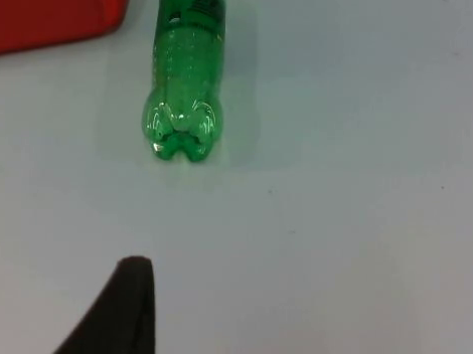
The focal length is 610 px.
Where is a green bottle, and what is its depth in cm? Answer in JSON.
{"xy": [183, 110], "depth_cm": 45.4}
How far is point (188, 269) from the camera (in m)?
0.426
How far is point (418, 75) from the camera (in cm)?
53.2
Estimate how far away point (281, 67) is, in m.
0.547
